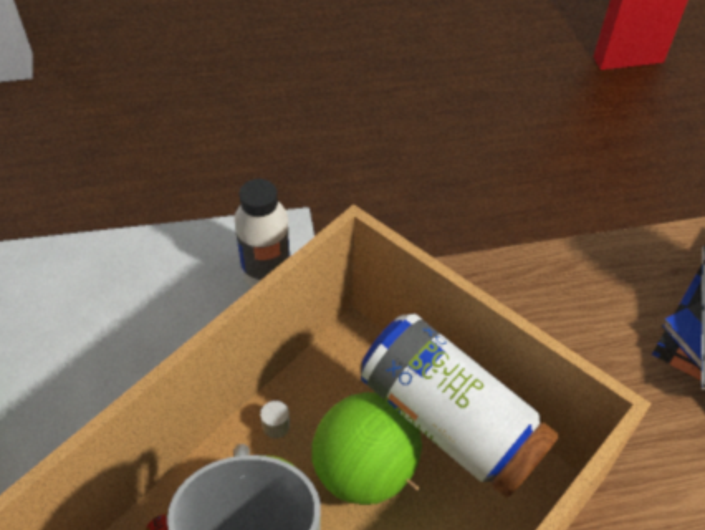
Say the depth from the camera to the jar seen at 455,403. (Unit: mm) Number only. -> 541
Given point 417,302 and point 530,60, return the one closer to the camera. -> point 417,302
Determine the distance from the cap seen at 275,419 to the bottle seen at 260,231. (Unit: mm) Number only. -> 154
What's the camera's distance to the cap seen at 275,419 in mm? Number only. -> 635
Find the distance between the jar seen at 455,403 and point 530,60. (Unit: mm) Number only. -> 1811
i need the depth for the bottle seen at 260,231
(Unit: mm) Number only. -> 684
